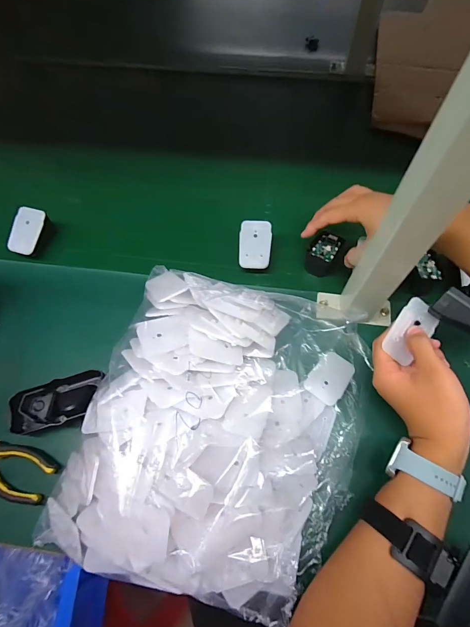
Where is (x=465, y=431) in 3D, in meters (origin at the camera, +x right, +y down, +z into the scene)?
(0.214, 0.110, 0.285)

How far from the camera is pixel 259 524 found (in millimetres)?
301

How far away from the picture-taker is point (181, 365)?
0.347 metres

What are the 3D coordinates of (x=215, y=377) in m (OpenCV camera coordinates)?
(-0.020, 0.066, 0.326)

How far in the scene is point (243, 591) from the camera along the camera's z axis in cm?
29.8

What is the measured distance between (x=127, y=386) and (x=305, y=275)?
0.943 ft

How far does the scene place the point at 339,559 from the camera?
0.289 meters

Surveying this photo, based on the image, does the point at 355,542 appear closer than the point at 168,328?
Yes

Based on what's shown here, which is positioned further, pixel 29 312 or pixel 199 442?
pixel 29 312

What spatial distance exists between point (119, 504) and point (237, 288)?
0.887ft

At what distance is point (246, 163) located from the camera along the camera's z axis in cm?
71.6

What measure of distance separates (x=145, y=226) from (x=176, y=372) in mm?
427

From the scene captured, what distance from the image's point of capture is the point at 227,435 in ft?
1.035

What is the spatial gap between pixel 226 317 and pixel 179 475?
0.576ft

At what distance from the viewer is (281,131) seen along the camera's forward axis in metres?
0.703

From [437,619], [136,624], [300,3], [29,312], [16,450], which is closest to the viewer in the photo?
[437,619]

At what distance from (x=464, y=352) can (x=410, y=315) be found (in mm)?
125

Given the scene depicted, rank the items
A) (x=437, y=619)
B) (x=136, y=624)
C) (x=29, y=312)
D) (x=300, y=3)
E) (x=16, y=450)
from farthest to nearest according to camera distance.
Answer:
(x=300, y=3) > (x=136, y=624) > (x=29, y=312) > (x=16, y=450) > (x=437, y=619)

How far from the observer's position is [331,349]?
41.0 centimetres

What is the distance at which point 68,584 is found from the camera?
42.2 centimetres

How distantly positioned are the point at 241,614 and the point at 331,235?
0.460 metres

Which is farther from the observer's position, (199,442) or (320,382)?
(320,382)

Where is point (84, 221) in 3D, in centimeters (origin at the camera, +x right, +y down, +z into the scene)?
(-27.1, -16.6, 59.4)
